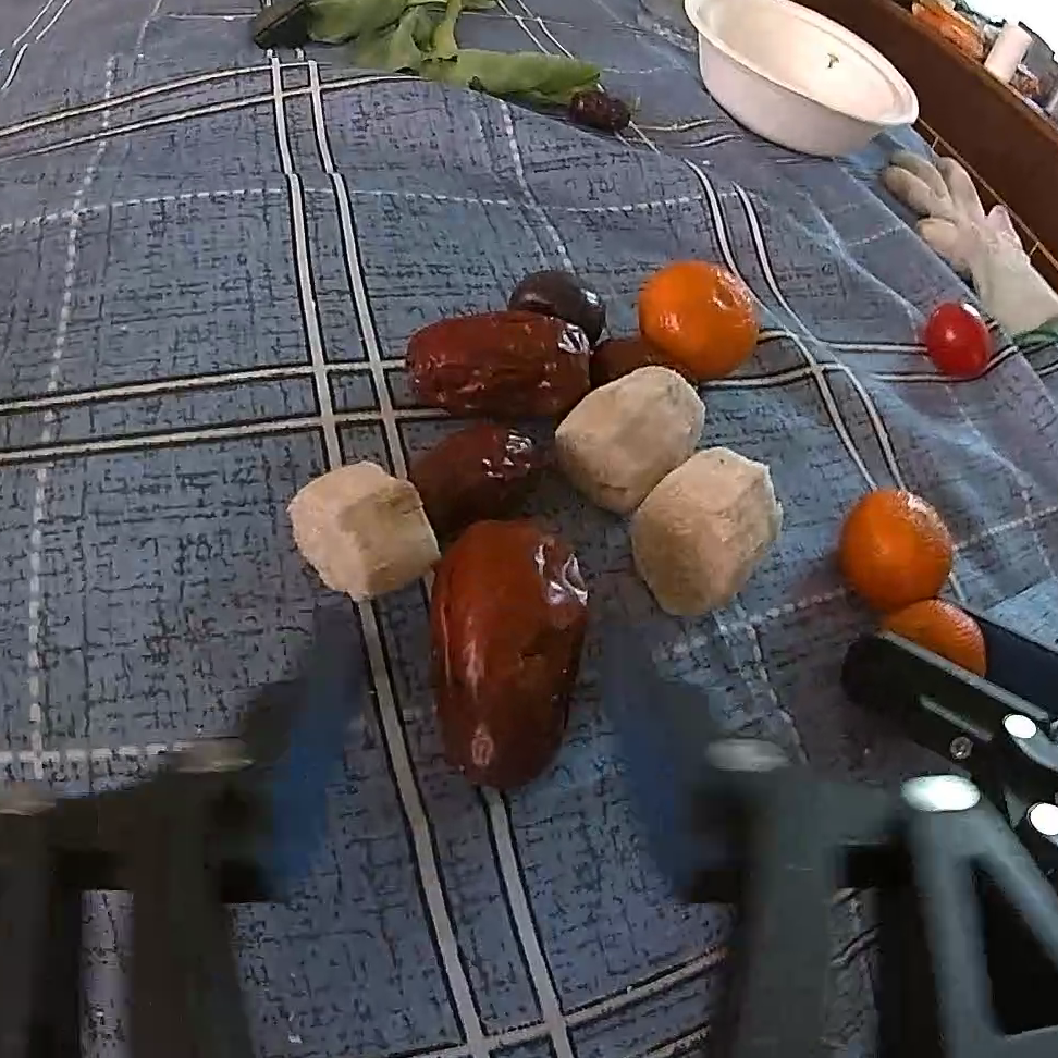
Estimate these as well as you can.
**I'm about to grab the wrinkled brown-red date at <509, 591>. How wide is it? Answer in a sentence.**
The width across the wrinkled brown-red date at <509, 591> works out to 2.5 cm.

